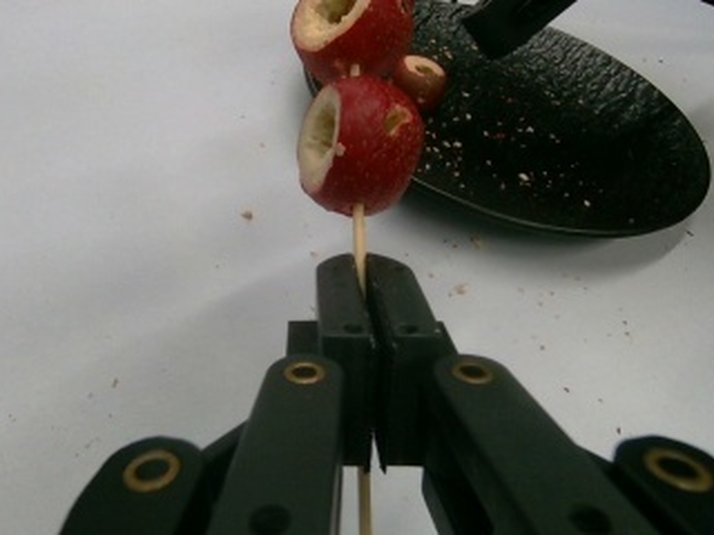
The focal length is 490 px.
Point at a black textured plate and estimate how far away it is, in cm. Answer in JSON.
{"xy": [565, 150], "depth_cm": 24.7}
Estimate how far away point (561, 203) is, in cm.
20.9
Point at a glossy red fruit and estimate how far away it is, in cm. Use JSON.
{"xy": [364, 128], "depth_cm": 8.7}
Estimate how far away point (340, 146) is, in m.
0.09
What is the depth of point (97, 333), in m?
0.16
